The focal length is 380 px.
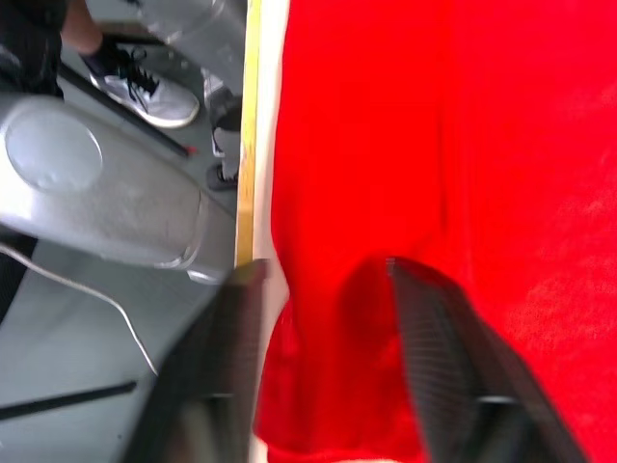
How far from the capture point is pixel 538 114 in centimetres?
10.8

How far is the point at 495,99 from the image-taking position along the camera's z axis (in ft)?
0.360

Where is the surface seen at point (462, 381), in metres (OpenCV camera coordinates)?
(0.026, 0.025, 0.064)

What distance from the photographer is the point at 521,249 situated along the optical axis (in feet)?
0.327

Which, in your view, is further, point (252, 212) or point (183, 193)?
point (183, 193)

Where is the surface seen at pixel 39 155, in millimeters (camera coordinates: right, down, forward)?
(-163, -47, 229)

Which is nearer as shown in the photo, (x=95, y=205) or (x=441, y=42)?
(x=441, y=42)

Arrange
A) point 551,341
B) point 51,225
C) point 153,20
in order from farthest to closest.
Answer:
point 153,20, point 51,225, point 551,341

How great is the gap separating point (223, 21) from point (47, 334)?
0.847 m

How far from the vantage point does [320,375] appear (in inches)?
3.83

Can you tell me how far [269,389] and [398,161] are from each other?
0.071 m

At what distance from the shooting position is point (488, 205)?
103mm

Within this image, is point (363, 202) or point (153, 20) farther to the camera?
point (153, 20)

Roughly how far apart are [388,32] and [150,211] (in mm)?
227

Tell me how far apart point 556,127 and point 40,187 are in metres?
0.267

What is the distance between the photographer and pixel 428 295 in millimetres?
77

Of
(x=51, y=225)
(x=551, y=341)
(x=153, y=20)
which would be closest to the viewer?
(x=551, y=341)

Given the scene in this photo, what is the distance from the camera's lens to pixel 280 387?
9.5cm

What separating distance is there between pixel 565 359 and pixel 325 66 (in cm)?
10.5

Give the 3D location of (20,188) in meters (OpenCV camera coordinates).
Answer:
(-0.174, -0.027, 0.229)

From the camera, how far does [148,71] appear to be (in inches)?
35.98

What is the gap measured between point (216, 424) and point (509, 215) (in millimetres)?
88

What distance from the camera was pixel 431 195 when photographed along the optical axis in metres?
0.106
